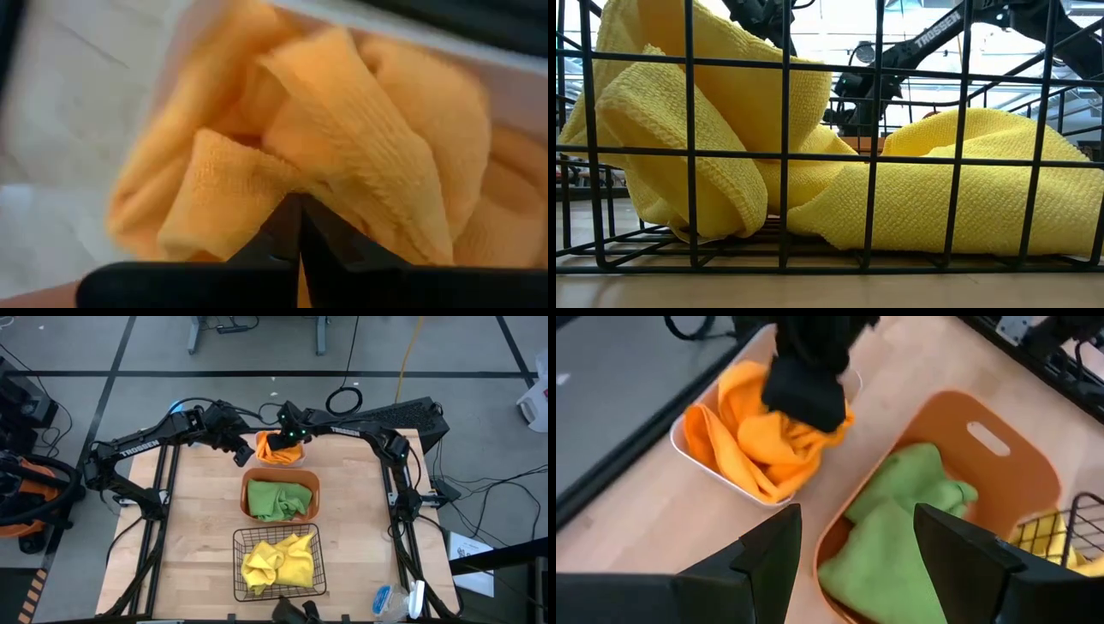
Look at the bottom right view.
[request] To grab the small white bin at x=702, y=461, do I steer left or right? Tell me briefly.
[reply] Left, judging by the image.
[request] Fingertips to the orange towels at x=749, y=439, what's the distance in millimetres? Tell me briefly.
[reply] 194 millimetres from the fingertips.
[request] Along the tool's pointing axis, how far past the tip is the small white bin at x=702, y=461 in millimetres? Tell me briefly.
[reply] It's 172 millimetres.
